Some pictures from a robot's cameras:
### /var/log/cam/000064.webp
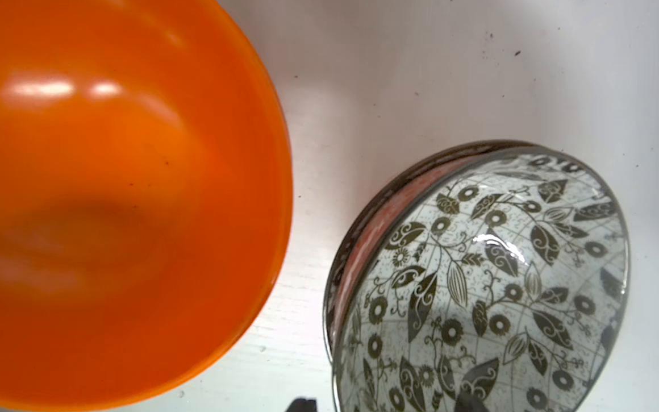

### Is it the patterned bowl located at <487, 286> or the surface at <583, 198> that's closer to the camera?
The surface at <583, 198>

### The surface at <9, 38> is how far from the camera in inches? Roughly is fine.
5 inches

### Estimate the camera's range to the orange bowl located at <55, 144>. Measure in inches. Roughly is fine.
6 inches

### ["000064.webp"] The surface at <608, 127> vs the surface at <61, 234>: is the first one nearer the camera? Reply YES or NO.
NO

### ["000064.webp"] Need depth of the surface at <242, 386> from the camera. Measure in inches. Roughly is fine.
8 inches

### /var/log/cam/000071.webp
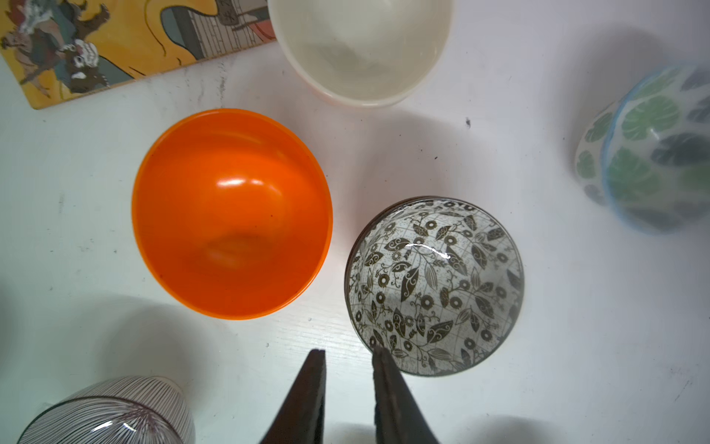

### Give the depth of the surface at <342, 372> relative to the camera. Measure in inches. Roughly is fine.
10 inches

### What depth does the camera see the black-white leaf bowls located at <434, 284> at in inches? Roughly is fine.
8 inches

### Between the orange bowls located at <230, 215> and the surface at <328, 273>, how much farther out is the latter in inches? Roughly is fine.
2 inches

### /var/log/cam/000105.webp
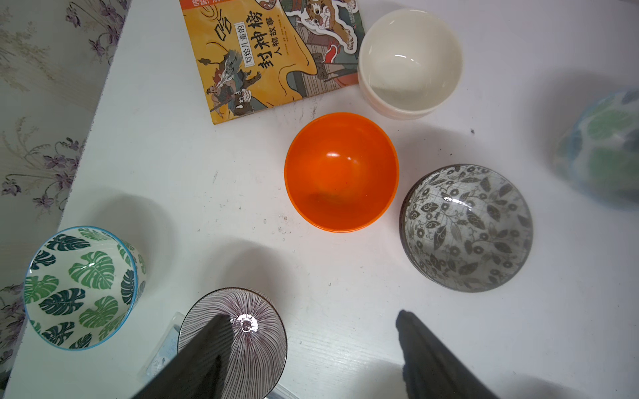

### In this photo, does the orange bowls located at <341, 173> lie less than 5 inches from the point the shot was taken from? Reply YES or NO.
NO

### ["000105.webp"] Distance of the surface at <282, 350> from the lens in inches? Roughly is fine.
9 inches

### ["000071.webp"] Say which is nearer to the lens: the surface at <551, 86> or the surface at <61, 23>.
The surface at <61, 23>

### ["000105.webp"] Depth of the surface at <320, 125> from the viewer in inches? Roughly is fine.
9 inches

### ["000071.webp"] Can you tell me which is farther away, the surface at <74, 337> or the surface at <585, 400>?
The surface at <585, 400>

